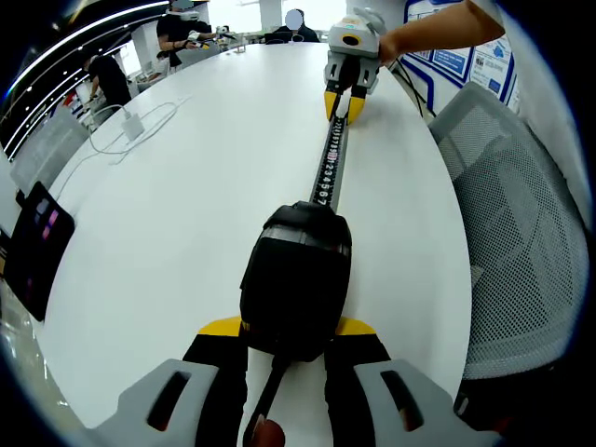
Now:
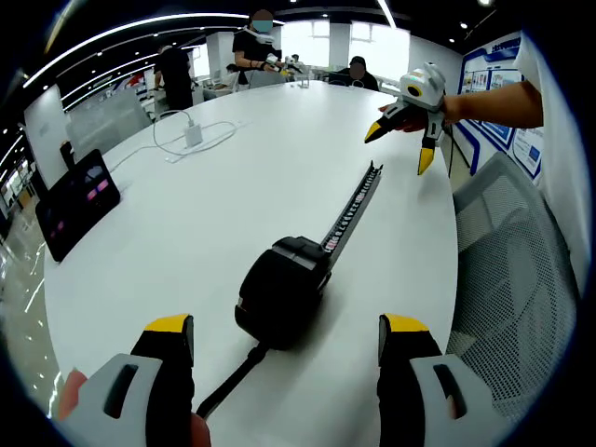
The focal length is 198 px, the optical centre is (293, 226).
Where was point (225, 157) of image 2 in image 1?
[172, 139]
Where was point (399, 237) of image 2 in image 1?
[388, 184]
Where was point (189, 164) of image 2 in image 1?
[135, 159]
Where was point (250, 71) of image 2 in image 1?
[179, 51]
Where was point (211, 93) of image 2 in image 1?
[146, 85]
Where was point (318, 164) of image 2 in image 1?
[278, 121]
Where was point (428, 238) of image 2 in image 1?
[417, 180]
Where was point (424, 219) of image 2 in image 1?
[406, 160]
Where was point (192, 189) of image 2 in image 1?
[143, 185]
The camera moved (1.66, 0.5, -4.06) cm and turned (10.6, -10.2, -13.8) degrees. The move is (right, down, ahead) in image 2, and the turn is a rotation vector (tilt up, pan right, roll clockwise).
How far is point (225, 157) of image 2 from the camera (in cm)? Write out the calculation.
Same point in image 1: (172, 139)
Lens distortion: too large to triangulate
Depth: about 38.4 cm
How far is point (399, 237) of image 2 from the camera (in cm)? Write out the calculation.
Same point in image 1: (388, 184)
Lens distortion: too large to triangulate
Depth: about 24.2 cm
